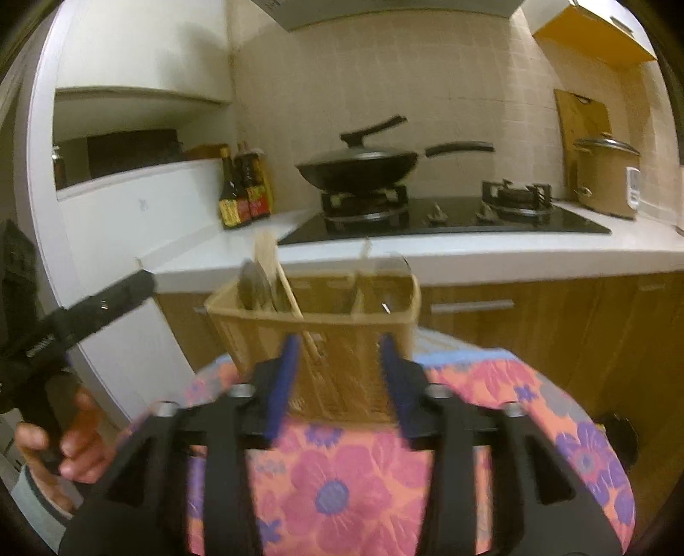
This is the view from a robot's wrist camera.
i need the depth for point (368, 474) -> 7.6 in
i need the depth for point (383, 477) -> 7.4 in
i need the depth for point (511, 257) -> 13.0 in
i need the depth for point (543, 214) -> 18.6 in
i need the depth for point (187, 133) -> 35.9 in
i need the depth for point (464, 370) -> 11.3 in
